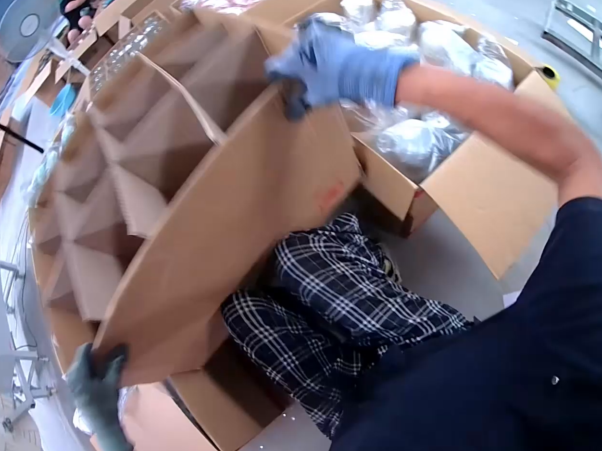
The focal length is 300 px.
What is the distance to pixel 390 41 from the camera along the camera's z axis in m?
0.687

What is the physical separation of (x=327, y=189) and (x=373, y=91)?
1.014ft

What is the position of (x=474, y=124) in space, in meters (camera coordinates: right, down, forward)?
(0.151, -0.091, 0.216)

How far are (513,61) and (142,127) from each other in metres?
0.854

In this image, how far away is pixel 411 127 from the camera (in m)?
0.550

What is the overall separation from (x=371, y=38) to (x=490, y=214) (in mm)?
573

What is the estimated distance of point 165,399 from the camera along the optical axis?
0.513 meters

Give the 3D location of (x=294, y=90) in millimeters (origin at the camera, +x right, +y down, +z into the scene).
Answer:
(-10, -140, 284)

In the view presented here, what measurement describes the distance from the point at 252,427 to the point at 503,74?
1082 millimetres

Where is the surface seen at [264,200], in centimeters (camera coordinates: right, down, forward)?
(-4.9, -3.4, 39.6)

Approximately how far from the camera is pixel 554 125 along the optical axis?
17.7cm

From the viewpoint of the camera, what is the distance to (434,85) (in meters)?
0.215

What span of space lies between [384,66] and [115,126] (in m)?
0.448

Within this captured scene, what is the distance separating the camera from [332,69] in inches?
9.33

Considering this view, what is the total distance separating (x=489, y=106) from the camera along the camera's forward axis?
20.0cm

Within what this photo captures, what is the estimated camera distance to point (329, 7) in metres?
0.748

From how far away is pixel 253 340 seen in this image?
44.5 cm
